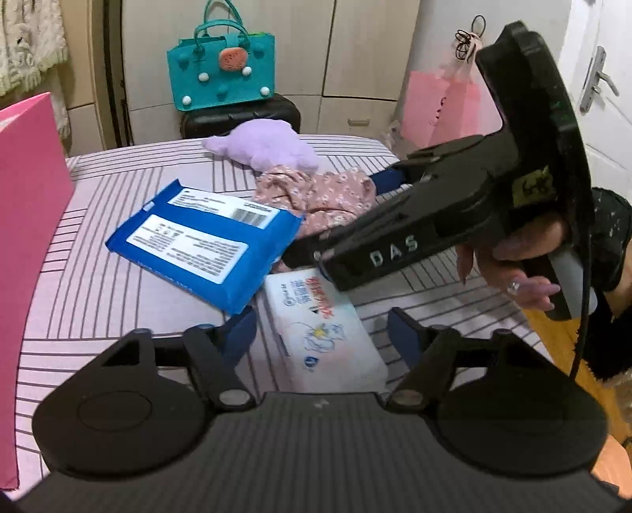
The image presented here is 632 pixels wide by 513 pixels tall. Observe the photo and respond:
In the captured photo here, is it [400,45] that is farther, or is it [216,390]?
[400,45]

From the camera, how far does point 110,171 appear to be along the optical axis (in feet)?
0.83

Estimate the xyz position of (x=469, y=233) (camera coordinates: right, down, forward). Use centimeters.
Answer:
(6.4, -0.4, 11.3)

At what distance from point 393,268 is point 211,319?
0.10m

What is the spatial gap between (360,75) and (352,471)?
1169 mm

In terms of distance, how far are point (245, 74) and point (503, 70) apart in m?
0.78

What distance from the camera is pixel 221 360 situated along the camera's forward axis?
3.15 inches

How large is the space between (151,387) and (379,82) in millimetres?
1212

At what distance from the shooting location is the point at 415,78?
2.799 feet

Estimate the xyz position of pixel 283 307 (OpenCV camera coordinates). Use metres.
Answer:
(-0.018, 0.033, 0.147)

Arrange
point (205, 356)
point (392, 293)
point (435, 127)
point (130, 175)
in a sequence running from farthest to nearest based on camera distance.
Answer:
point (435, 127) → point (130, 175) → point (392, 293) → point (205, 356)

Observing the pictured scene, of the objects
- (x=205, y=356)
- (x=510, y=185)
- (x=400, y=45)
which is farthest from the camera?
(x=400, y=45)

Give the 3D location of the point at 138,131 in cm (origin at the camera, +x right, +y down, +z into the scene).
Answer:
(-62.3, -38.6, 82.7)

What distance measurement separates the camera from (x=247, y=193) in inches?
9.91

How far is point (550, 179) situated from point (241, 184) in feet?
0.78

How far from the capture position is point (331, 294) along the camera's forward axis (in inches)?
6.25

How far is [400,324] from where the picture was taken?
125 millimetres

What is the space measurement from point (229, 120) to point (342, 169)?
1.862 feet

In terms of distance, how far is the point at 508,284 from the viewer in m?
0.14

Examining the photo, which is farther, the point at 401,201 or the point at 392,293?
the point at 392,293

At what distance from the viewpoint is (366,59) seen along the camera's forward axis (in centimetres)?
93.6

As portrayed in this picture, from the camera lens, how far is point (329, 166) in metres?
0.31
